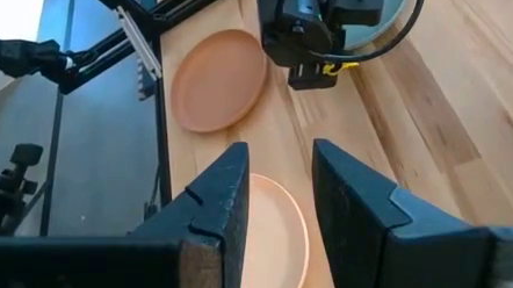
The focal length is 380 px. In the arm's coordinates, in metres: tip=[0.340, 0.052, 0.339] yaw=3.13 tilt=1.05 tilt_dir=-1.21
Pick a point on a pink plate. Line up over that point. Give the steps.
Pink plate: pixel (277, 224)
Where the gripper would land: (448, 285)
Error right in the image ≈ -0.176 m
Error up in the image ≈ 0.078 m
Image right, in the arm's axes = (cos(yaw), sin(yaw)) = (cos(3.13), sin(3.13)) = (-1.000, 0.012)
Image up, in the arm's axes = (-sin(yaw), cos(yaw)) = (-0.012, -1.000)
Move = error right × image right + error up × image up = -0.176 × (-1.000, 0.012) + 0.078 × (-0.012, -1.000) = (0.175, -0.080) m
Target = tip + move = (0.340, 0.052) + (0.175, -0.080) = (0.515, -0.028) m
Length of the move = √(0.175² + (-0.080)²) = 0.192 m
Already lined up (within 0.02 m)? 0.192 ≥ 0.02, so no
